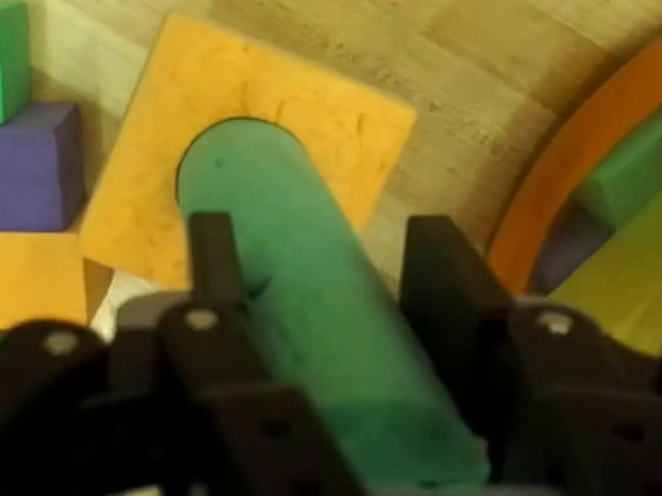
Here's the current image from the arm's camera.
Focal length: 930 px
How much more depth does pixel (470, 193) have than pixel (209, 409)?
Around 0.241 m
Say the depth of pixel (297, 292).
Around 0.156 m
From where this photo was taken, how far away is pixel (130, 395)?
Around 0.115 m
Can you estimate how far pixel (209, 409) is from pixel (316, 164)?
Around 0.167 m
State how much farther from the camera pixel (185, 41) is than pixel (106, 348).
Around 0.126 m
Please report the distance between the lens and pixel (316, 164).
Around 0.260 m
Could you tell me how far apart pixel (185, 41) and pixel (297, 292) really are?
Around 0.114 m
